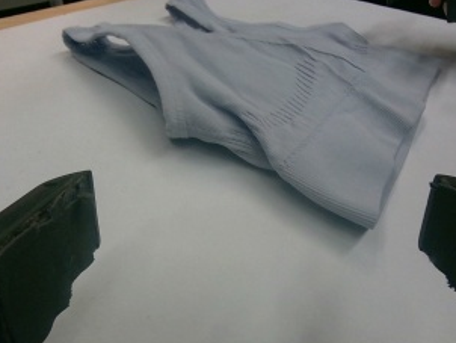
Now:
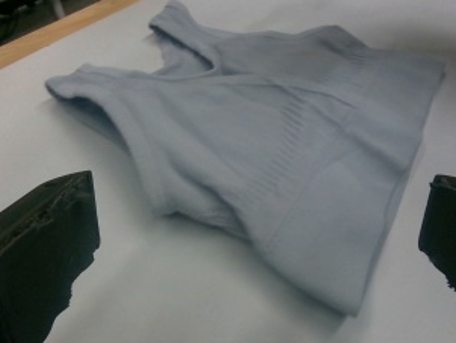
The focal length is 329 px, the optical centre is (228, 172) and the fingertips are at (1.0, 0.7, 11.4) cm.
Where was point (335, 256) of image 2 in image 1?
[351, 178]
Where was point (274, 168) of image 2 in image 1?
[289, 107]
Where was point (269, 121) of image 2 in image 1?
[284, 72]
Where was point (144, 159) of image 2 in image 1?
[165, 79]
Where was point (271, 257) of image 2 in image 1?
[288, 171]
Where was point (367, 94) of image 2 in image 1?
[373, 68]
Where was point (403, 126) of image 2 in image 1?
[408, 94]
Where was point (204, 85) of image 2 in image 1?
[224, 36]
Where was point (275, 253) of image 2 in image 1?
[293, 167]
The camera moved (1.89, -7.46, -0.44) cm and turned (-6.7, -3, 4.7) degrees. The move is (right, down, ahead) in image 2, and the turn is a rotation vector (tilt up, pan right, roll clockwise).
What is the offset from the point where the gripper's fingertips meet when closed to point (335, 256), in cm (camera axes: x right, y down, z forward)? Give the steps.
Same point in image 1: (351, 178)
Lens distortion: small
Without the rotation = (351, 178) rotated by (6.7, 3, -4.7) degrees = (370, 128)
Disparity in y = 128 - 256 = -128 px
Pixels from centre = 128 - 172 = -44 px
Depth = (focal length * move down - pixels from centre * move ahead) / disparity = (329 * (-7.46) - (-44) * (-0.44)) / (-128) = (-2454.34 - 19.36) / (-128) = -2473.7 / (-128) = 19.3 cm
Right of the camera = (x - centre x) * depth / focal length = (335 - 228) * 19.3 / 329 = 6.3 cm
Down from the camera = (y - centre y) * depth / focal length = (256 - 172) * 19.3 / 329 = 4.9 cm
From the fingertips = (right, down, depth) - fingertips = (6.3, 4.9, 19.3) - (1.0, 0.7, 11.4) = (5.3, 4.2, 7.9) cm
Would the fingertips close on that exact spot? no
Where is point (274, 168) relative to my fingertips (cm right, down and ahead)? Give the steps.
Same point in image 1: (289, 107)
Lens distortion: small
Without the rotation = (289, 107) rotated by (6.7, 3, -4.7) degrees = (302, 59)
Disparity in y = 59 - 168 = -109 px
Pixels from centre = 59 - 172 = -113 px
Depth = (focal length * move down - pixels from centre * move ahead) / disparity = (329 * (-7.46) - (-113) * (-0.44)) / (-109) = (-2454.34 - 49.72) / (-109) = -2504.06 / (-109) = 23.0 cm
Right of the camera = (x - centre x) * depth / focal length = (274 - 228) * 23.0 / 329 = 3.2 cm
Down from the camera = (y - centre y) * depth / focal length = (168 - 172) * 23.0 / 329 = -0.3 cm
From the fingertips = (right, down, depth) - fingertips = (3.2, -0.3, 23.0) - (1.0, 0.7, 11.4) = (2.2, -1.0, 11.6) cm
Would the fingertips close on that exact spot? no
